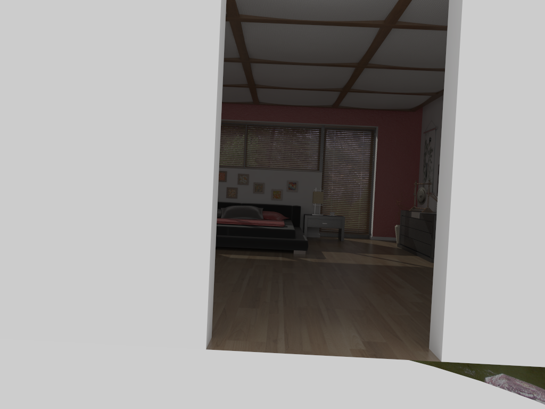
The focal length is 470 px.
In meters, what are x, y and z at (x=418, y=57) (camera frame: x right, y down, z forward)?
(1.56, -1.58, 5.07)

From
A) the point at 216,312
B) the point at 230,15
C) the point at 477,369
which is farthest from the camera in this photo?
the point at 477,369

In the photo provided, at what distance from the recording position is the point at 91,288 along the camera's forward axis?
95.1 inches

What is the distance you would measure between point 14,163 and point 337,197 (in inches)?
279

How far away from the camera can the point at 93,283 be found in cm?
241

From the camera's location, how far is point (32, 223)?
7.90 feet

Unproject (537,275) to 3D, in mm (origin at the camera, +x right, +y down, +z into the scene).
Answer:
(1334, 358, 2378)

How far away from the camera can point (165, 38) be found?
7.78 feet

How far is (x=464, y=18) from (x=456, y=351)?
1670 mm

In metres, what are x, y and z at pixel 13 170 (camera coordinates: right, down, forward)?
(-1.32, -0.17, 2.40)

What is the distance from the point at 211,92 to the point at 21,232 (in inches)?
47.3

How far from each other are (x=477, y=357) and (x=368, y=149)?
6.80 m

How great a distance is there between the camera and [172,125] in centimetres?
238

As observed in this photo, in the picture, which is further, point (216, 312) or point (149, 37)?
point (216, 312)

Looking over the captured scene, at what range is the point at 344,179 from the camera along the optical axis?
8.99 metres

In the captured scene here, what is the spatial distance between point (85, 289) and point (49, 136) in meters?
0.80

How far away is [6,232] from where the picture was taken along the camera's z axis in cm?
241

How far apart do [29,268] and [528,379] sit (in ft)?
46.7

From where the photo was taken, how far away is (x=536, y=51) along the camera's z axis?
7.70ft

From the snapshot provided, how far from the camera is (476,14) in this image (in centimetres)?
234

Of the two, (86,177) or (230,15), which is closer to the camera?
(86,177)

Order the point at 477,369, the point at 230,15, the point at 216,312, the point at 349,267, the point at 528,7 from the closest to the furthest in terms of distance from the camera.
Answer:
the point at 528,7, the point at 216,312, the point at 230,15, the point at 349,267, the point at 477,369
